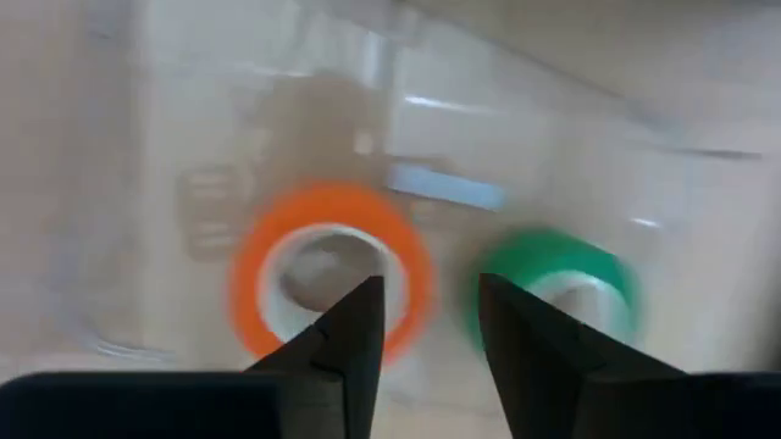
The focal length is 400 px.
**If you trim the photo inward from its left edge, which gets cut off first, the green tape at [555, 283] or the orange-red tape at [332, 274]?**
The orange-red tape

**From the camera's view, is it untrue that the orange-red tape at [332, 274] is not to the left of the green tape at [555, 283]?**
Yes

